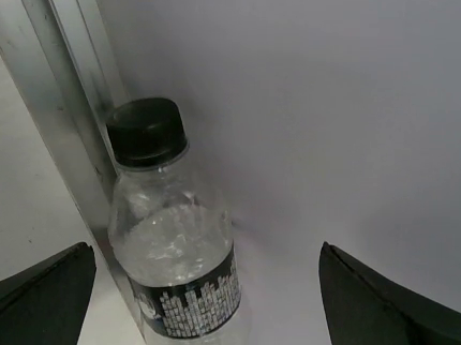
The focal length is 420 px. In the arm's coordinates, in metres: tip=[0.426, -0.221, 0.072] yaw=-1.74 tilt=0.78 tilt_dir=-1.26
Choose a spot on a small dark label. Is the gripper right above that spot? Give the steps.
Small dark label: at (188, 311)
Spot straight below the gripper: (132, 197)
Gap right in the image ≈ 0.010 m
Gap up in the image ≈ -0.057 m
Image right, in the arm's axes = (cos(yaw), sin(yaw)) = (cos(-1.74), sin(-1.74)) = (-0.168, -0.986)
Image up, in the arm's axes = (-sin(yaw), cos(yaw)) = (0.986, -0.168)
Move = gap right · image right + gap up · image up = 0.010 · (-0.168, -0.986) + (-0.057) · (0.986, -0.168) = (-0.058, 0.000) m
Goal = tip + move = (0.426, -0.221) + (-0.058, 0.000) = (0.368, -0.221) m
Length of the move = √((-0.058)² + 0.000²) = 0.058 m
Lined up (within 0.02 m)? 0.058 ≥ 0.02, so no
